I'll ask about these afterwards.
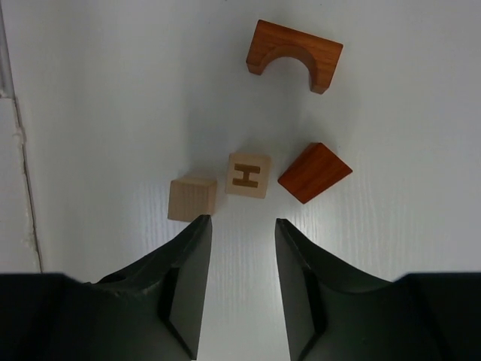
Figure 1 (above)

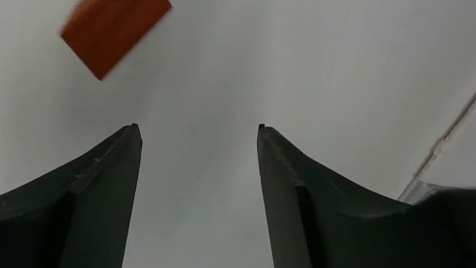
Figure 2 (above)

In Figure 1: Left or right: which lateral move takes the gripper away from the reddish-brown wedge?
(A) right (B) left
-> B
